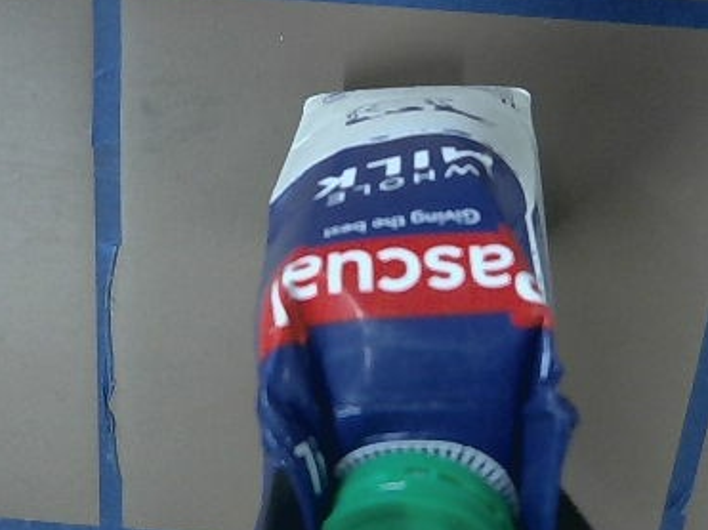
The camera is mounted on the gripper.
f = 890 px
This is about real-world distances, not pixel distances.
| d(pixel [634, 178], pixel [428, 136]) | 16 centimeters |
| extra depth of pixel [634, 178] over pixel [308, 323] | 17 centimeters |
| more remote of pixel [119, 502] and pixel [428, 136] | pixel [119, 502] |
